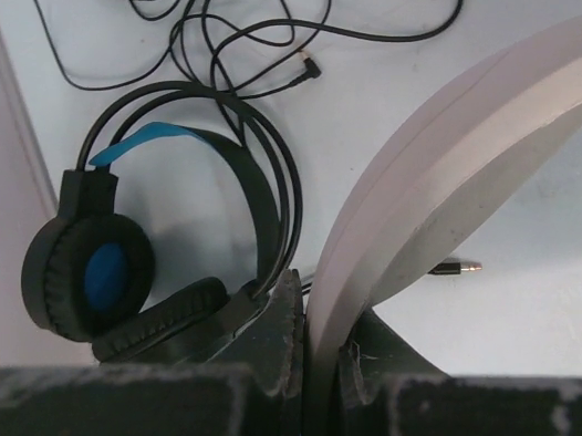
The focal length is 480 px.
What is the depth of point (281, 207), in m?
0.330
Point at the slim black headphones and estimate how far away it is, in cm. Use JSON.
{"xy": [89, 263], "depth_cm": 34.2}
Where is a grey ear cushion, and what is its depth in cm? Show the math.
Position in the image: (199, 300)
Edges: (95, 358), (224, 286)
Span in pixels = √((224 - 95)² + (358 - 286)²) = 148 px
Physical span ≈ 9.7 cm
Depth = focal length · physical span / span in pixels = 480 · 9.7 / 148 = 31.5 cm
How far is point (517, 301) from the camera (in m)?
0.318
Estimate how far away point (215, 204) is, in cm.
37.9
